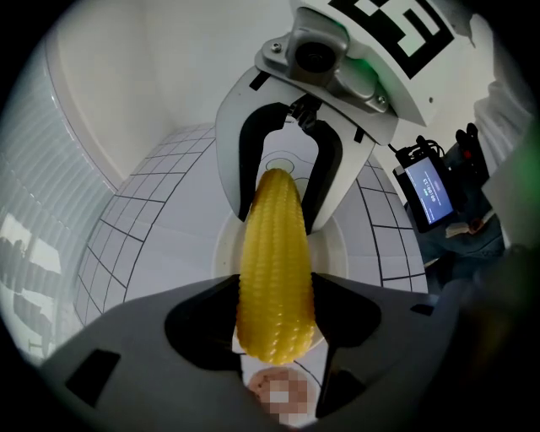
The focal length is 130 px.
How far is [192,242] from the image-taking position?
5.17 inches

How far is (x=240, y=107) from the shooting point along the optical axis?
0.065 m

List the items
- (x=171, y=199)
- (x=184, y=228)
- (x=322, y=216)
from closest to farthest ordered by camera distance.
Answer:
(x=322, y=216) → (x=184, y=228) → (x=171, y=199)

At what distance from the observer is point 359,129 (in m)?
0.067

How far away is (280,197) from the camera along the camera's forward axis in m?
0.102

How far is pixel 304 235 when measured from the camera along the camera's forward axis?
9.0cm

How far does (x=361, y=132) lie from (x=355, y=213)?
0.110 m

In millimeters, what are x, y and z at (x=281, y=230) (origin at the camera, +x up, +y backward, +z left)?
(-12, -94, -7)

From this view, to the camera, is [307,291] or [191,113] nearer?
[307,291]

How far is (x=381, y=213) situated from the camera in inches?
5.84

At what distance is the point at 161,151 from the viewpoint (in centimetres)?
25.8

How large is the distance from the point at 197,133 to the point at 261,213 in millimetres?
347

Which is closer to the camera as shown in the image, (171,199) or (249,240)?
(249,240)

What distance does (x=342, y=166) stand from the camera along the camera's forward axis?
0.078 metres

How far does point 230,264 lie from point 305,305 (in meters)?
0.078

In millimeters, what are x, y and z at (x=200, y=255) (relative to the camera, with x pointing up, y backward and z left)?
(-45, -124, 77)

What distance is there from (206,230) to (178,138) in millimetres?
339

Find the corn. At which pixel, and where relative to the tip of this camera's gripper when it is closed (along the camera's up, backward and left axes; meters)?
(274, 271), offset (0.020, 0.039, 0.006)
